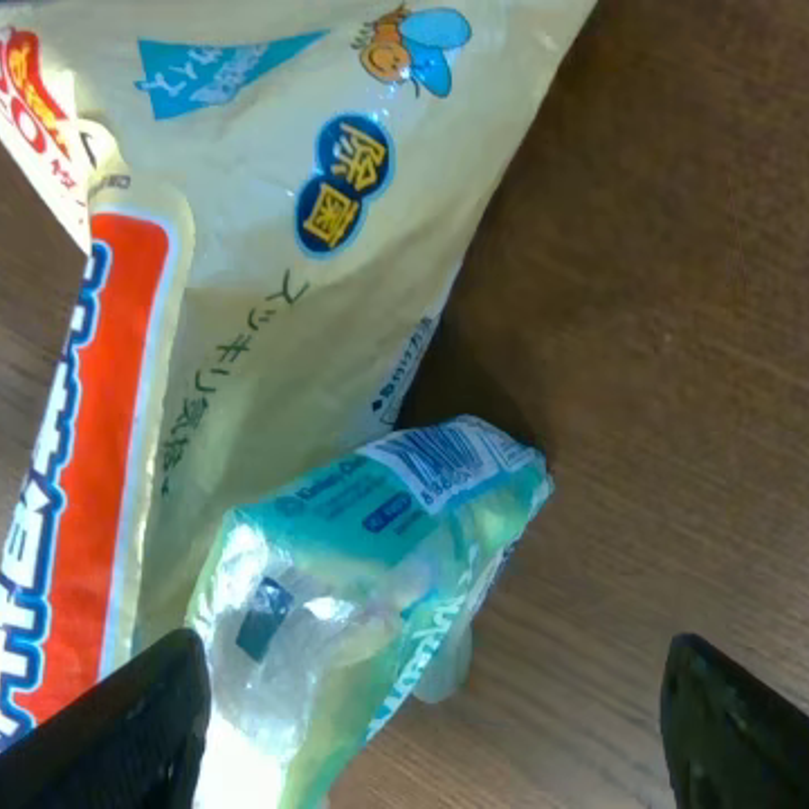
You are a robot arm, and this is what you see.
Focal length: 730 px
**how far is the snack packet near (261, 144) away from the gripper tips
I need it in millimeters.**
74

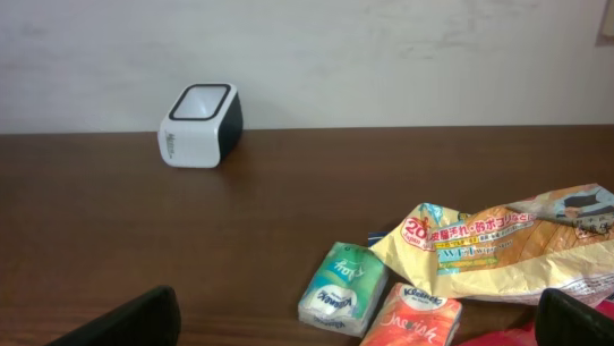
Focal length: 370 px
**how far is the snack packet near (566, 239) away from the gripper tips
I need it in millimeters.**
176

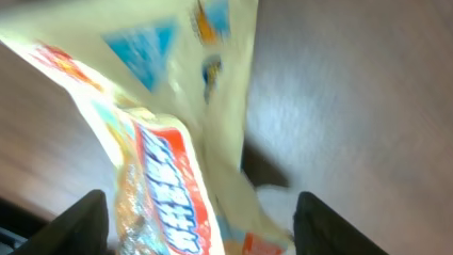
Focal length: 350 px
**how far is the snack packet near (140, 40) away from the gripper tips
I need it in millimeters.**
66

